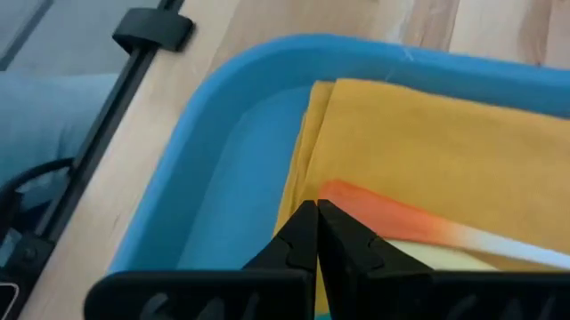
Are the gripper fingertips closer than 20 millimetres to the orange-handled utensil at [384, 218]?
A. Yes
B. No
B.
